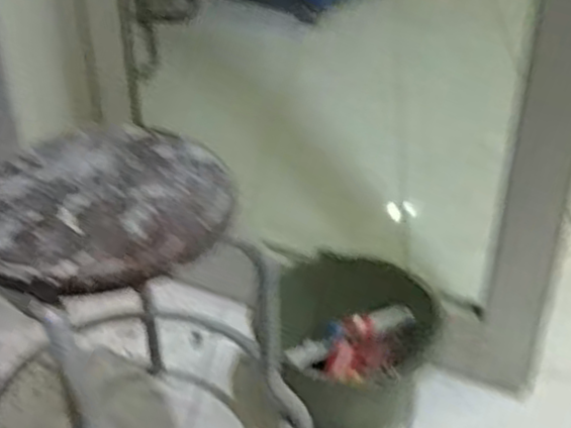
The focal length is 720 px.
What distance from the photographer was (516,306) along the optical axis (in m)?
1.032

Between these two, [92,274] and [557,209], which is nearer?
[92,274]

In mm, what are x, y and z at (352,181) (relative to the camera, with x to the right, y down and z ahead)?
(146, -79, 1712)

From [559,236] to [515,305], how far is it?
0.119m

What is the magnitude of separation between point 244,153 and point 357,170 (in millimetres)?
264

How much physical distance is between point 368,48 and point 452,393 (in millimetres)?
1447

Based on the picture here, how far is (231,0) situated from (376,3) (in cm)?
50.6

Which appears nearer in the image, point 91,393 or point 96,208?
point 96,208

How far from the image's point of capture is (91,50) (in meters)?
1.047

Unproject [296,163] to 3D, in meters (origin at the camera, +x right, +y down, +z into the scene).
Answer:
(0.021, -0.122, 1.719)

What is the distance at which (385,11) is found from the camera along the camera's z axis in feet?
7.967

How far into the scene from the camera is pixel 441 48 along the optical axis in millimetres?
2375

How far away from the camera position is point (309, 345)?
1.050m

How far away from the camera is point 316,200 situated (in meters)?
1.742

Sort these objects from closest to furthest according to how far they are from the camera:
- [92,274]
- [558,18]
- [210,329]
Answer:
[92,274] → [558,18] → [210,329]

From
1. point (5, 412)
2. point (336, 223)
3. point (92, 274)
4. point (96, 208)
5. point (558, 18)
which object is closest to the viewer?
point (92, 274)

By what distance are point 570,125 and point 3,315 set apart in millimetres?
791

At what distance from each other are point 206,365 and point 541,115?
1.944 ft

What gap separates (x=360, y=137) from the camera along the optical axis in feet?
5.531

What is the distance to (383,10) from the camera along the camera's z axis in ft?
7.972

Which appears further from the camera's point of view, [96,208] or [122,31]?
[122,31]

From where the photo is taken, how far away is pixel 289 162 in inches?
67.87

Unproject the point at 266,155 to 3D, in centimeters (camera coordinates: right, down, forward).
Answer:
(-5.0, -13.9, 171.7)
